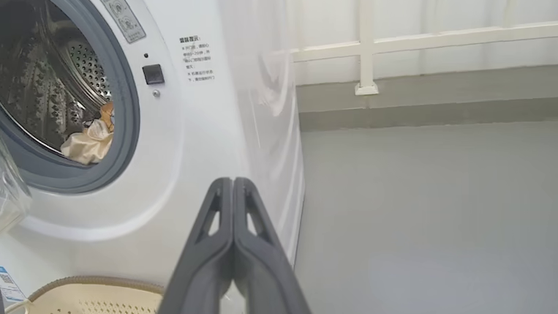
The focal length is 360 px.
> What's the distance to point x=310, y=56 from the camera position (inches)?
52.8in
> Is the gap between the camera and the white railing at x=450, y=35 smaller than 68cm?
no
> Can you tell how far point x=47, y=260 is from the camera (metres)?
0.573m
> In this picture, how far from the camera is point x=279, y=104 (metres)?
0.616m
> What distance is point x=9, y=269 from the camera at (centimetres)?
61.2cm
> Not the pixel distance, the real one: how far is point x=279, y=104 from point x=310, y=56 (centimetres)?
78.3cm
